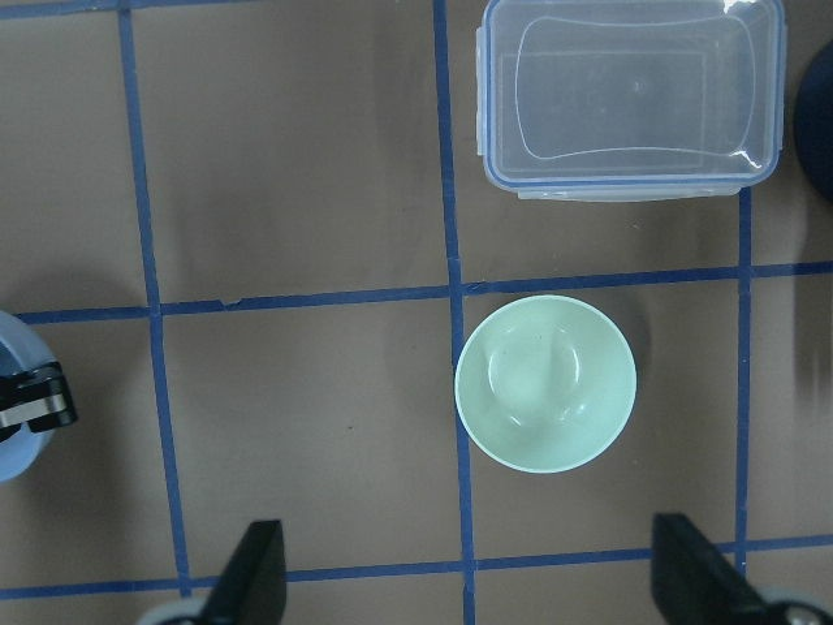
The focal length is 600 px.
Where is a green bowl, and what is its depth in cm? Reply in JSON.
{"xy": [544, 383], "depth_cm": 49.4}
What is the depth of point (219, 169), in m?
0.475
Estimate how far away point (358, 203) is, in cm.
47.9
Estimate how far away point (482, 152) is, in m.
0.406
